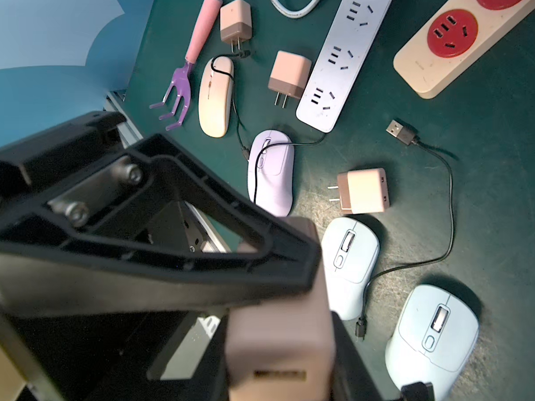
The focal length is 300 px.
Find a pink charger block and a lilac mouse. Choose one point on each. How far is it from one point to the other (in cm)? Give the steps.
Pink charger block: pixel (280, 331), depth: about 7.1 cm
Lilac mouse: pixel (269, 172), depth: about 36.0 cm
Gap in the image plane: about 3.3 cm
Depth gap = 36.0 - 7.1 = 28.9 cm
Total distance = sqrt(gap in the image plane^2 + depth gap^2) = sqrt(3.3^2 + 28.9^2) = 29.1 cm
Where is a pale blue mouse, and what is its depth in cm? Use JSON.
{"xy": [433, 345], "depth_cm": 25.6}
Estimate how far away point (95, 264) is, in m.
0.074
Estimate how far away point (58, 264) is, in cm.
7.2
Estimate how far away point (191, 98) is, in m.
0.499
